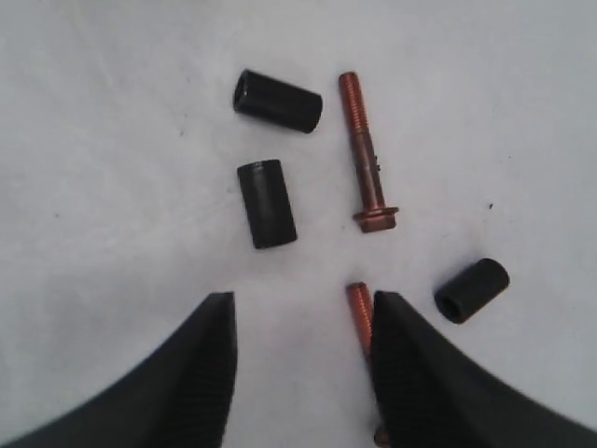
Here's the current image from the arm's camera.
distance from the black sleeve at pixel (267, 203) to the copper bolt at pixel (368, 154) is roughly 5 cm
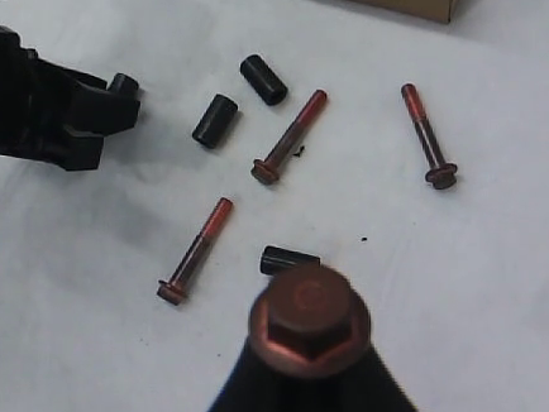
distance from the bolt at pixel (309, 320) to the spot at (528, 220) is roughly 33 cm
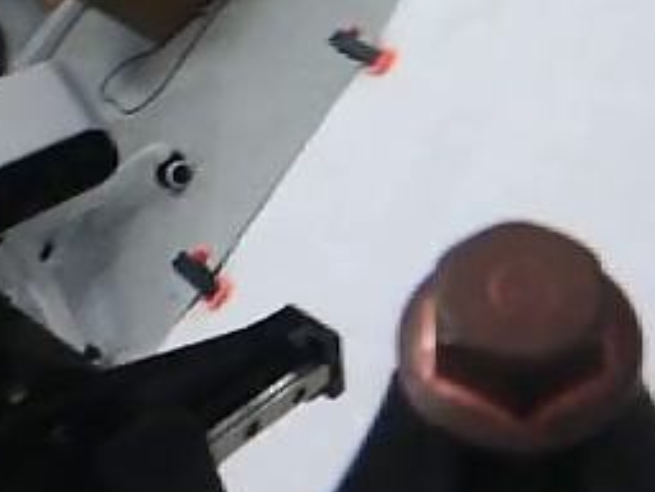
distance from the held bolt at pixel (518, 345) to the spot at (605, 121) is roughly 54 cm
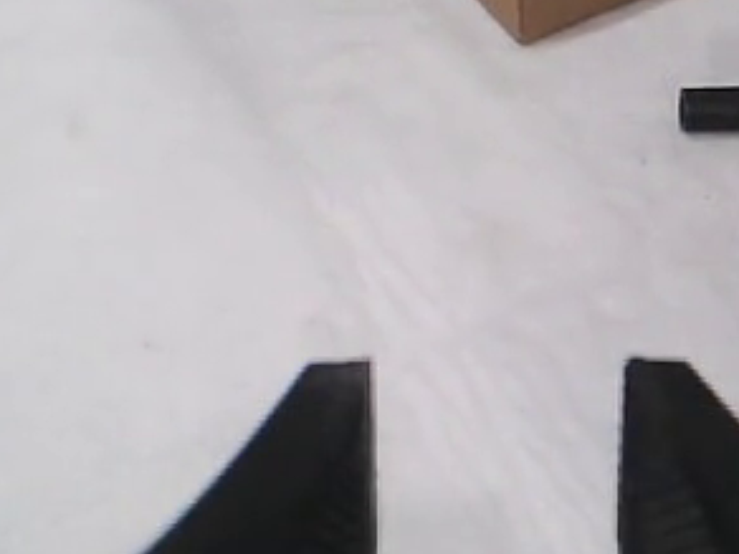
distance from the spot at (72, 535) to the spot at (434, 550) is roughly 11 cm
